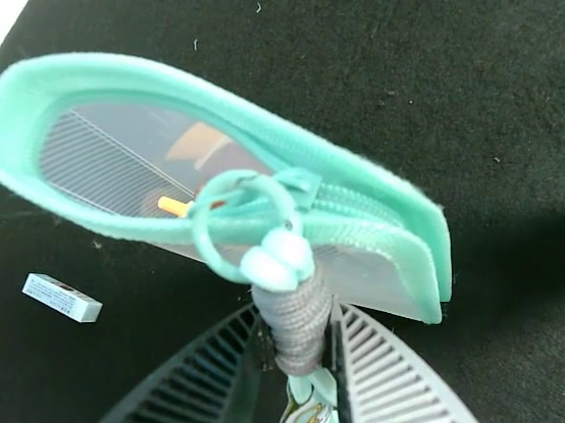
How broad is the eraser? In mm, please. 20 mm.
